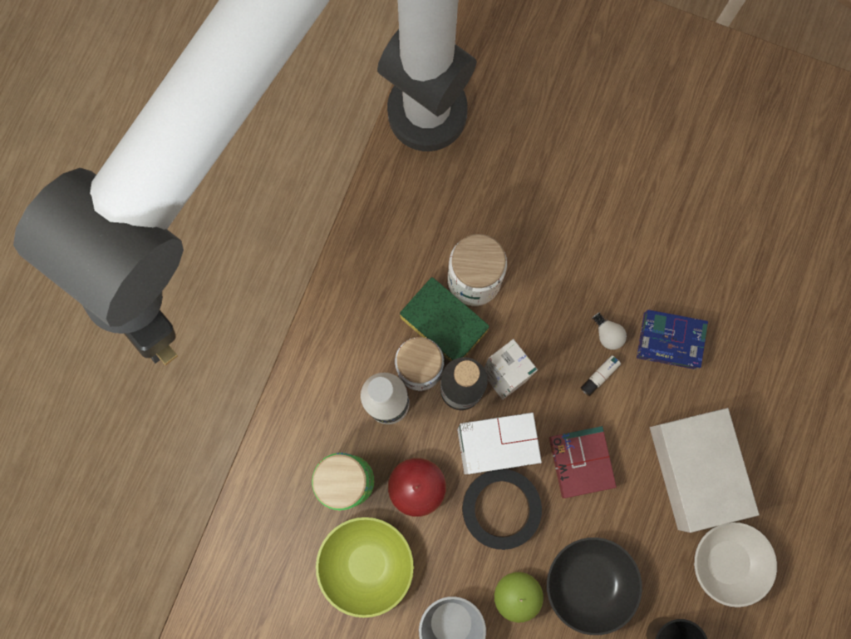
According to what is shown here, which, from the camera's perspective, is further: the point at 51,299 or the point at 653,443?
the point at 51,299

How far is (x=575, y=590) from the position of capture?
1.384m

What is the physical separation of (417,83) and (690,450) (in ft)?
1.992

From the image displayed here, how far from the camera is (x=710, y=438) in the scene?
1351 mm

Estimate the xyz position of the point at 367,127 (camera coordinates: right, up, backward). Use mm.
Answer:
(-129, 428, -2237)

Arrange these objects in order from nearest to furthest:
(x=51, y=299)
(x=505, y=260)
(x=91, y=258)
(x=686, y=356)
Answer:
(x=91, y=258), (x=505, y=260), (x=686, y=356), (x=51, y=299)

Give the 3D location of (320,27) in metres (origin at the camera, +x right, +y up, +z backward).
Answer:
(-0.239, 0.662, -2.274)

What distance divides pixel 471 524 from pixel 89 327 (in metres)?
1.151

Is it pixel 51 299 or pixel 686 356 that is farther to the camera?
pixel 51 299

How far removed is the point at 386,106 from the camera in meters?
1.498

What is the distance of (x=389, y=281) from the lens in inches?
57.35

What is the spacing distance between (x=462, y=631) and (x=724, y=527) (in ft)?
1.269

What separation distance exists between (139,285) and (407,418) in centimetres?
67.5

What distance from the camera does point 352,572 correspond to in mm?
1389

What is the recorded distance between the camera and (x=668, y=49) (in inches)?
59.44

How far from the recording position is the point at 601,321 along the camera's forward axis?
142.2 cm

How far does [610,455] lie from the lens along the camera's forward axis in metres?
1.416
